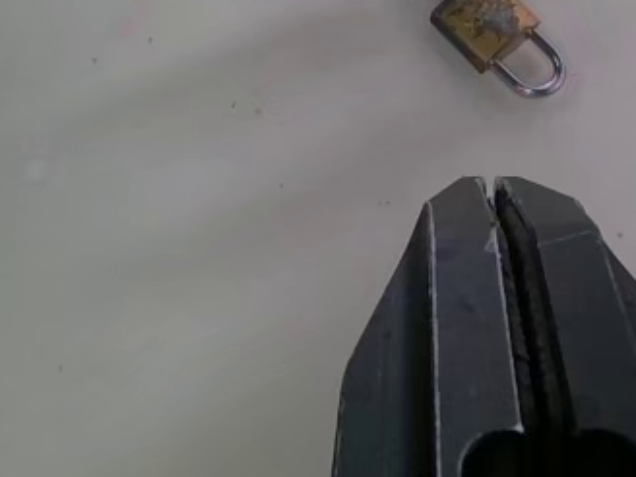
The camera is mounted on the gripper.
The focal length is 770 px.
1. How far into the scene is the surface at <536, 37>, counting from the camera in centimetres? Roughly is fine. Reply in plain English.
The distance from the camera to the surface at <536, 37> is 19 cm.
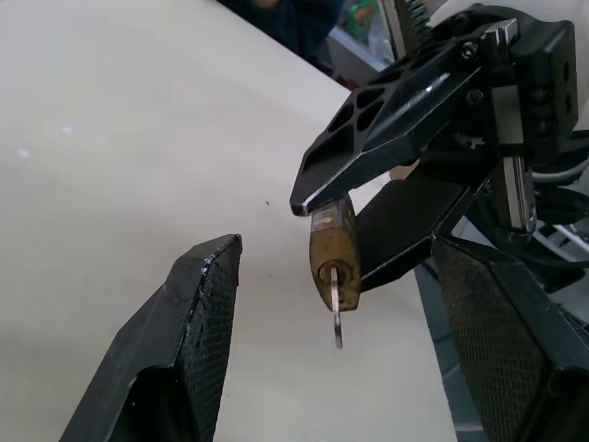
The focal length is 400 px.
2. How far into the scene is the surface at <185, 414>, counting from the camera in centimetres? Roughly is fine. Reply in plain English.
The distance from the camera to the surface at <185, 414> is 6 cm.
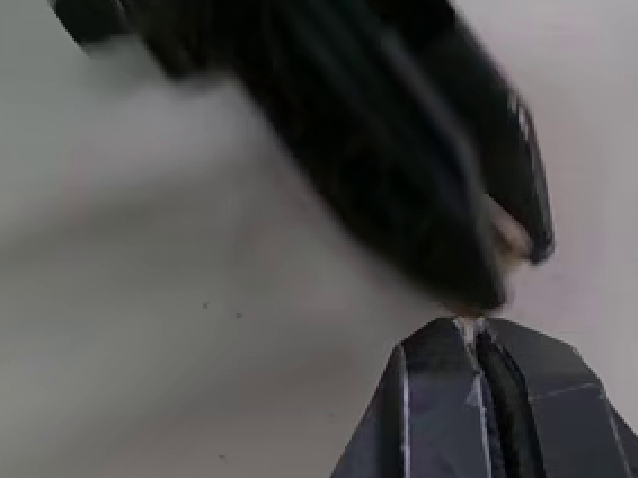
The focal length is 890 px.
3. How far into the scene is the surface at <120, 113>, counting from the camera in centimetres? Roughly is fine. Reply in plain English.
The distance from the camera to the surface at <120, 113> is 17 cm.
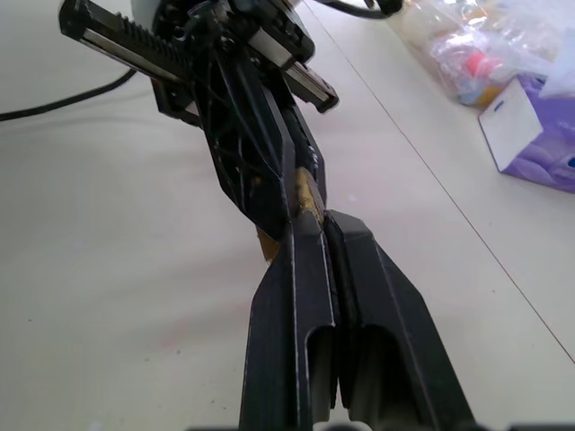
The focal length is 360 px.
4. How far into the scene is the surface at <276, 131>, counting from the camera in centimetres? Roughly is fine. Reply in plain English.
The distance from the camera to the surface at <276, 131> is 10 cm.
